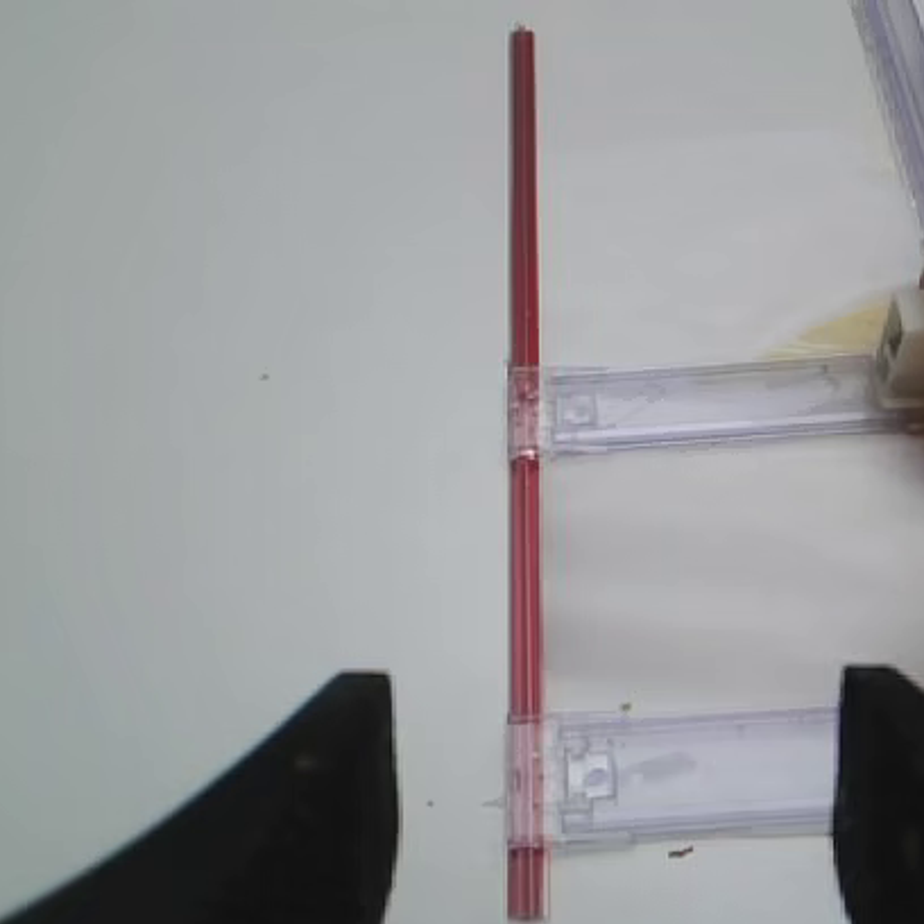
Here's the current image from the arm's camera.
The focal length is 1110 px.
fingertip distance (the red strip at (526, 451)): 0.280 metres
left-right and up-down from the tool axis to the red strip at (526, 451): left by 0.028 metres and down by 0.061 metres
